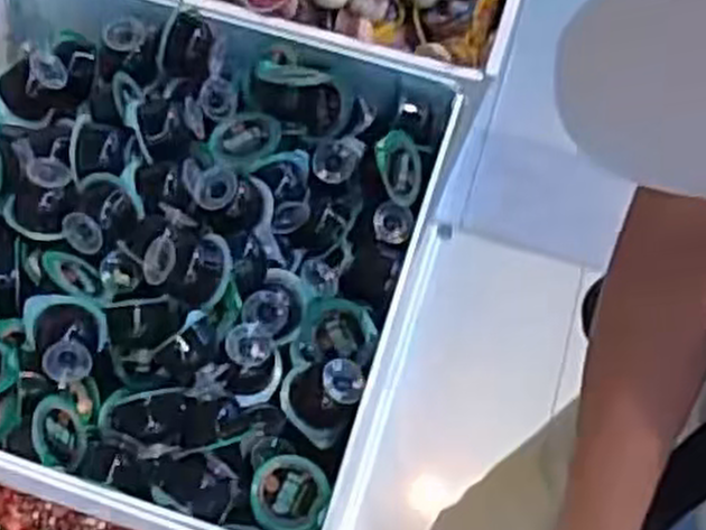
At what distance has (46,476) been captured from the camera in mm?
544

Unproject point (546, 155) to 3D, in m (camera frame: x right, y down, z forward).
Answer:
(0.329, -0.185, 1.707)

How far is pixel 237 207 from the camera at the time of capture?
2.116ft

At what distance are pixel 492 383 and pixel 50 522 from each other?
1435mm

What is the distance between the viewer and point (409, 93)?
2.487ft

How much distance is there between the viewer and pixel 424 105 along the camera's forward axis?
29.74 inches

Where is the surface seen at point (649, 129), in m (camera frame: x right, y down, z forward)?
(0.113, -0.051, 0.387)

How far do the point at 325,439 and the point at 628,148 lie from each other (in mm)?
320

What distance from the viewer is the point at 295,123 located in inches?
28.28

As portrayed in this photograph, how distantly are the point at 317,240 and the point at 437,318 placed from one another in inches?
43.90

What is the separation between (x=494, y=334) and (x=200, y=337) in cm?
129.8

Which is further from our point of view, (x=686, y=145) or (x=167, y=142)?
(x=167, y=142)

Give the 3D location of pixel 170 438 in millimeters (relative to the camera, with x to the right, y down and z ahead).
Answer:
(-125, 120, 596)

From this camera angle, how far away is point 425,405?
1973mm

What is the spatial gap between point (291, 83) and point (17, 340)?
0.898 feet

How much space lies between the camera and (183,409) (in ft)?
2.037

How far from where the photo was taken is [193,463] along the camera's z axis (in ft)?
1.977

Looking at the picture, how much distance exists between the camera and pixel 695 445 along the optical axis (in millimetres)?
522

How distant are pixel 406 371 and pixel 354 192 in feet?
4.019
